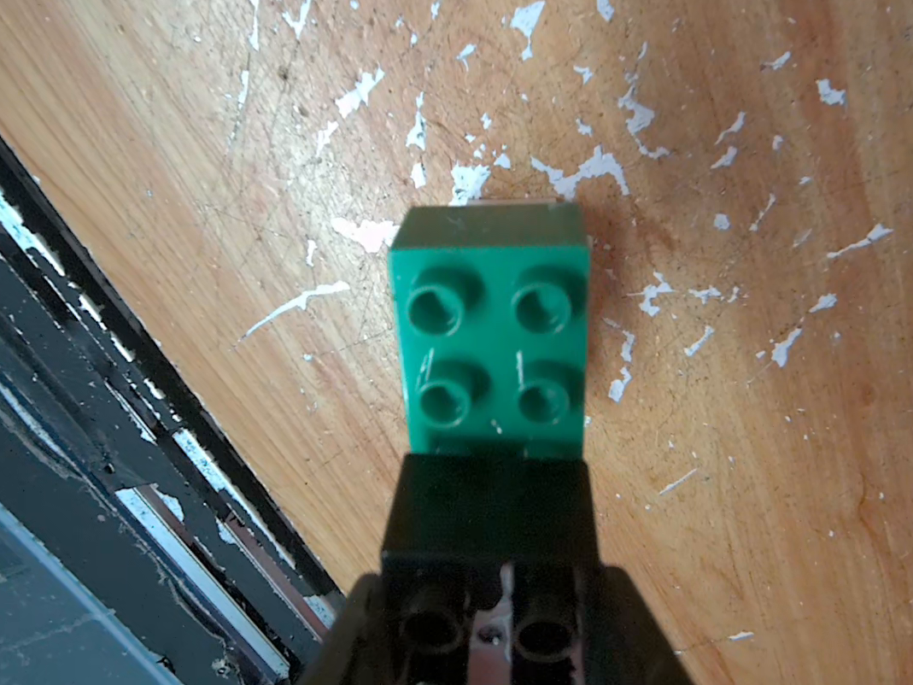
how far to the black head brick seen at (490, 528) from the fingertips 2 cm
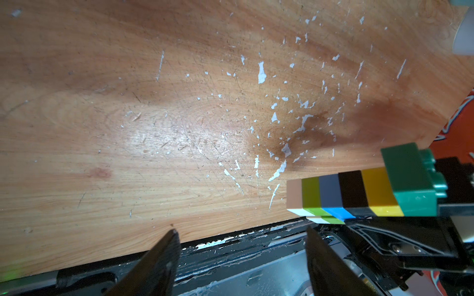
how far to the black block seen at (359, 192) from the fingertips 13 cm
